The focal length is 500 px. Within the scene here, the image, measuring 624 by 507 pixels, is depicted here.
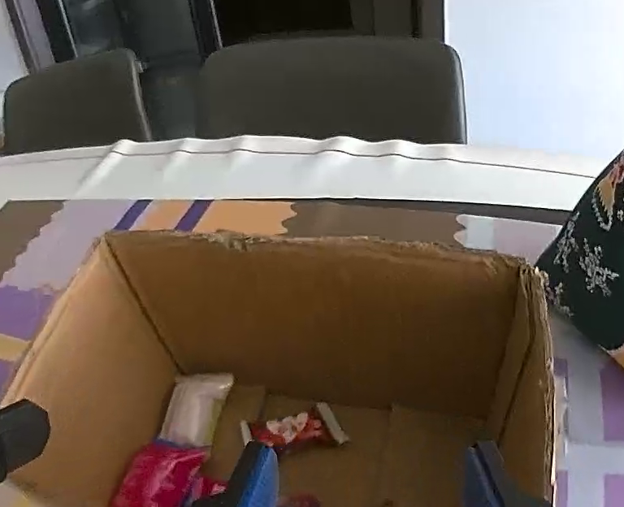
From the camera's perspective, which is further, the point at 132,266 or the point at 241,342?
the point at 241,342

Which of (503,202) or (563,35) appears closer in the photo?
(503,202)

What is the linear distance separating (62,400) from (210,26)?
1488mm

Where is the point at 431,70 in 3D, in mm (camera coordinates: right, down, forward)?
(141, -231, 583)

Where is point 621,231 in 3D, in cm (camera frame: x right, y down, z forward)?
(17.9, -1.8, 25.3)

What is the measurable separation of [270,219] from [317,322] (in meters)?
0.258

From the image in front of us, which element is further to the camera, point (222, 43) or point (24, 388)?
point (222, 43)

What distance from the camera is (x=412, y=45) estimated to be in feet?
1.929

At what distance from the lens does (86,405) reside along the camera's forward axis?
0.251 m

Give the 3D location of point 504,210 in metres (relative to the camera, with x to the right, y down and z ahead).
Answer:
(0.191, -0.047, 0.478)

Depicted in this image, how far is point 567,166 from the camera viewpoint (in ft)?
1.722

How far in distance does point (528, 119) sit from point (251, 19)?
103.14 inches

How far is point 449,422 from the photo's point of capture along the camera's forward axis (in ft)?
0.978

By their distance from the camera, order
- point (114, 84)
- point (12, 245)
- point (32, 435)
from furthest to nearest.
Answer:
point (114, 84) → point (12, 245) → point (32, 435)

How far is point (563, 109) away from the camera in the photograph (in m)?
1.204

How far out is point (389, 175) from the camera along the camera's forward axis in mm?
548

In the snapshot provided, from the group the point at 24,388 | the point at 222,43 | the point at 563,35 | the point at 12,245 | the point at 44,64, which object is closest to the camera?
the point at 24,388

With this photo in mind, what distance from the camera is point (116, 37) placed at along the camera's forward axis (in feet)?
5.384

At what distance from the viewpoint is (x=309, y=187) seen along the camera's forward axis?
550mm

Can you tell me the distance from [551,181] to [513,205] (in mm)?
71

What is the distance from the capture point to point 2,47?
5.328 ft

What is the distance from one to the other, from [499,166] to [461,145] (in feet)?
0.209

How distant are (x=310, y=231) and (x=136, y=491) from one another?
0.983 ft
